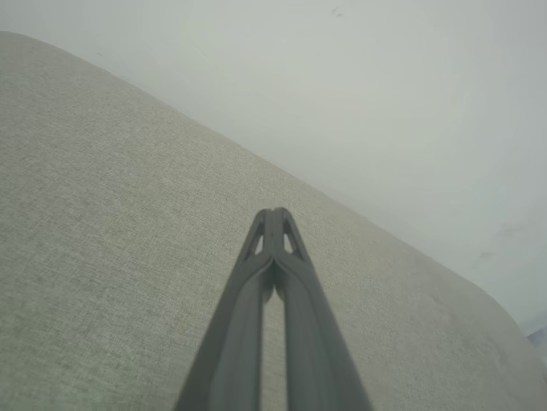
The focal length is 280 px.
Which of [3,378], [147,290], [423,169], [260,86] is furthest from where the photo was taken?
[423,169]

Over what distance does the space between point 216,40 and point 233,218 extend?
427mm

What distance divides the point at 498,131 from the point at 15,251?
2.663ft

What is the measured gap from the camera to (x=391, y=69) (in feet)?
1.785

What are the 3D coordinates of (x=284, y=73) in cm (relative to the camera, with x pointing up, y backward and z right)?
(27.1, -56.5, 2.1)

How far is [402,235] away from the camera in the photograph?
0.773 m

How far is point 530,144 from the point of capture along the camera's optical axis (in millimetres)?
605

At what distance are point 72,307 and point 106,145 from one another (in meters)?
0.165

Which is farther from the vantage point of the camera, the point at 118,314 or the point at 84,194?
the point at 84,194

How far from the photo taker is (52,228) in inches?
7.45

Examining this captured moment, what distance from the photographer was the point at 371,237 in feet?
1.441

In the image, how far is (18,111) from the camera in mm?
246

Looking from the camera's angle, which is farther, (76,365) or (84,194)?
(84,194)

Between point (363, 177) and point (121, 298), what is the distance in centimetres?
60.7

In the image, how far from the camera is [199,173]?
0.318 m

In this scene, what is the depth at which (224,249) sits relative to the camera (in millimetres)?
254

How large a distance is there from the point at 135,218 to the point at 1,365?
0.389ft

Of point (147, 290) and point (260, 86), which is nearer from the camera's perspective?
point (147, 290)

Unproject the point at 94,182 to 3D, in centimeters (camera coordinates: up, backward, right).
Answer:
(1.9, -23.3, -14.7)

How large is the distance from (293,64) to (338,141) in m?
0.195

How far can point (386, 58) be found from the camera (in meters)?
0.535

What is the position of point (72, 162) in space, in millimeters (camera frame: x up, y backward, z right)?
(36, -235, -167)

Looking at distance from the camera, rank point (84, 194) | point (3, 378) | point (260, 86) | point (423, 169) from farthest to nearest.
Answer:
point (423, 169)
point (260, 86)
point (84, 194)
point (3, 378)
